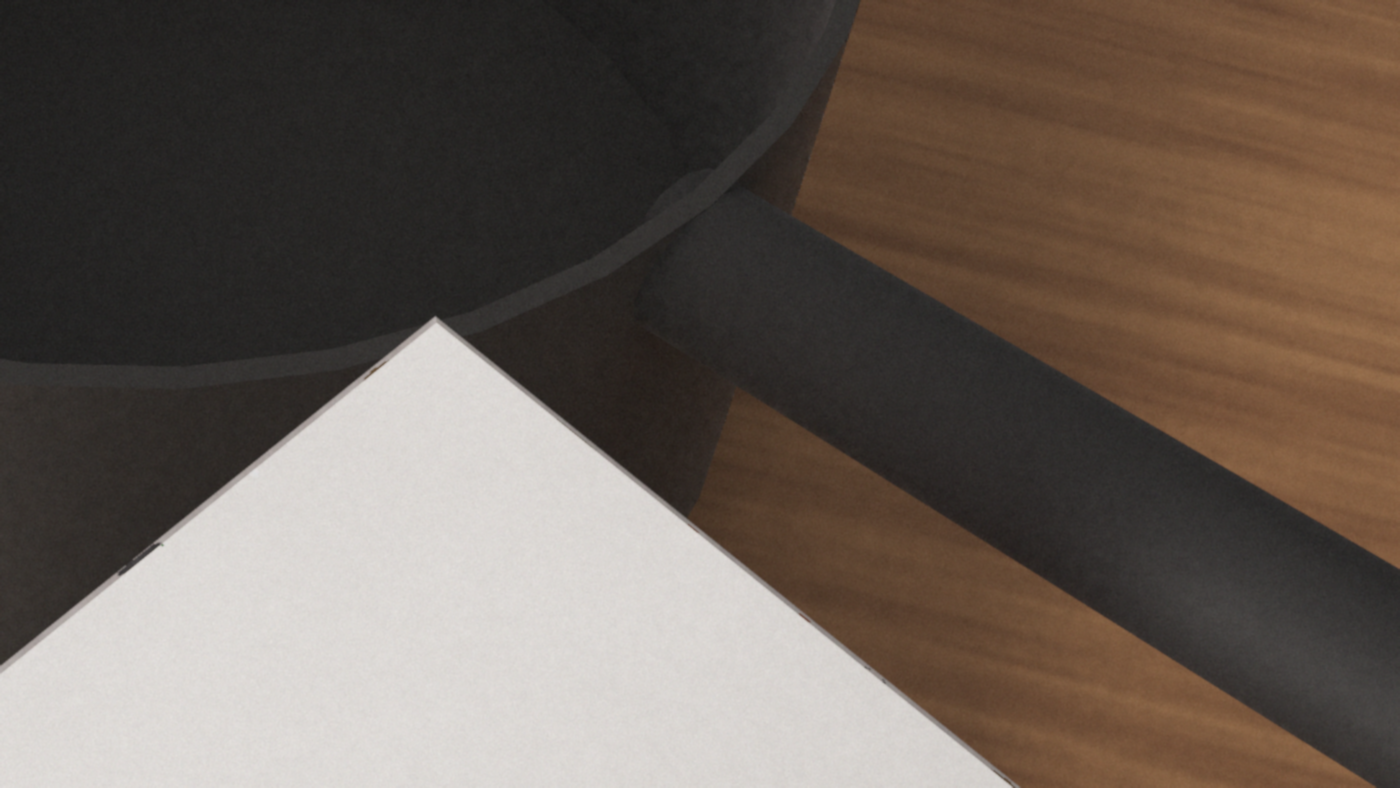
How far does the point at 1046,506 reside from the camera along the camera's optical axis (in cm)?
27.2

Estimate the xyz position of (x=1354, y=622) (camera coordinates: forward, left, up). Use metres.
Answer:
(0.257, -0.069, -0.024)

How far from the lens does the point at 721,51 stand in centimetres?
41.8

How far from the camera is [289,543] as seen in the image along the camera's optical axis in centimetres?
15.7

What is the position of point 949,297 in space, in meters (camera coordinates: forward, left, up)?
(0.443, -0.045, 0.018)

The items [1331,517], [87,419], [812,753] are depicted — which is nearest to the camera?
[812,753]

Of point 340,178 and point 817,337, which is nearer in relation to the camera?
point 817,337

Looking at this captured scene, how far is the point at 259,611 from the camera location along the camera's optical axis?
154 mm

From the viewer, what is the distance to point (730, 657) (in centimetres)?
15.7

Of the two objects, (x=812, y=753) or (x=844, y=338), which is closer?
(x=812, y=753)

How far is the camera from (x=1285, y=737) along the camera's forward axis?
1.313 ft

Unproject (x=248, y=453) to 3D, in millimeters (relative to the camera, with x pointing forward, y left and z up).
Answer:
(286, 53, -7)

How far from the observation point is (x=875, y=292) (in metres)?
0.29

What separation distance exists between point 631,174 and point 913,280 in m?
0.06

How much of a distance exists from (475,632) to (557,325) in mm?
138

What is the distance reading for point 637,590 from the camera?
0.16 metres

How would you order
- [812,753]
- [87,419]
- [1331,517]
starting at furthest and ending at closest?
1. [1331,517]
2. [87,419]
3. [812,753]

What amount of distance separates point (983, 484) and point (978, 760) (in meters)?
0.12

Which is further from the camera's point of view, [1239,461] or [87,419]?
[1239,461]

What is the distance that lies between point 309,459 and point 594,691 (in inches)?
0.98

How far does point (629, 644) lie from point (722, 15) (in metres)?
0.27

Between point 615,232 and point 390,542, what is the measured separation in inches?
11.00

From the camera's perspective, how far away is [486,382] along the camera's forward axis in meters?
0.17
